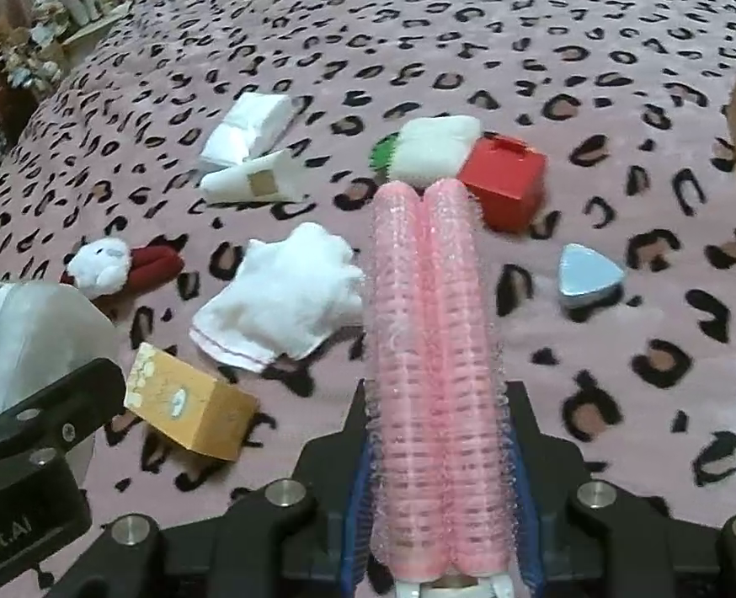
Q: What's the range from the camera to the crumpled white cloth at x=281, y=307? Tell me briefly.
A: About 331 millimetres.
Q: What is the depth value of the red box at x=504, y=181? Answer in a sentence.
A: It's 332 millimetres away.
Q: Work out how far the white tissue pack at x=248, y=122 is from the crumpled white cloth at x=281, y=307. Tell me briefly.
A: approx 242 millimetres
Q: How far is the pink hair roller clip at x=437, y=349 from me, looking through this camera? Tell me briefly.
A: 105 millimetres.
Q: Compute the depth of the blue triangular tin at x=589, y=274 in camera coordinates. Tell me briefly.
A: Around 304 millimetres.
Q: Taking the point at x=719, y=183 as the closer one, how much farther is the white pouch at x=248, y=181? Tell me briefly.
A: 106 millimetres farther.
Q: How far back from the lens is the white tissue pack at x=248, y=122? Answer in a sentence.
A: It's about 482 millimetres away.
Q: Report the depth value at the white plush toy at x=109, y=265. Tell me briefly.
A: Somewhere near 396 millimetres.
